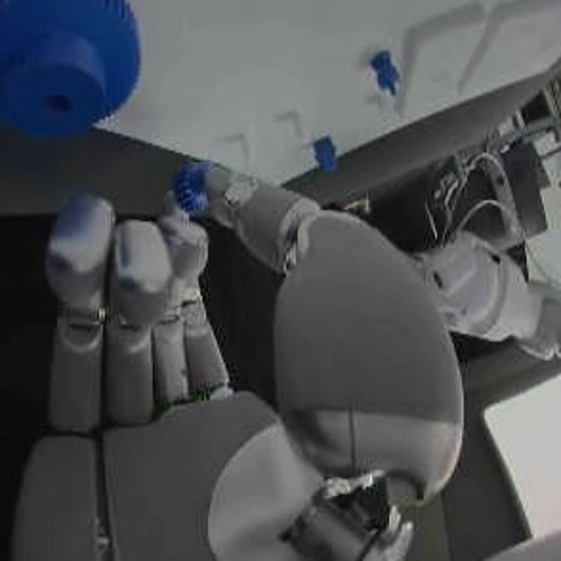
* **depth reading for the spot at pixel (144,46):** 7.1 centimeters.
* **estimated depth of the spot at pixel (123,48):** 5.7 centimeters.
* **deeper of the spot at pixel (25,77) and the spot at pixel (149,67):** The spot at pixel (149,67).
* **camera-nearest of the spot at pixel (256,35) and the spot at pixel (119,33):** The spot at pixel (119,33).
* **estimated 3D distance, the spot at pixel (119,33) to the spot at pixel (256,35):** 5.9 centimeters.
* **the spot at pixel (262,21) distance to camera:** 8.3 centimeters.
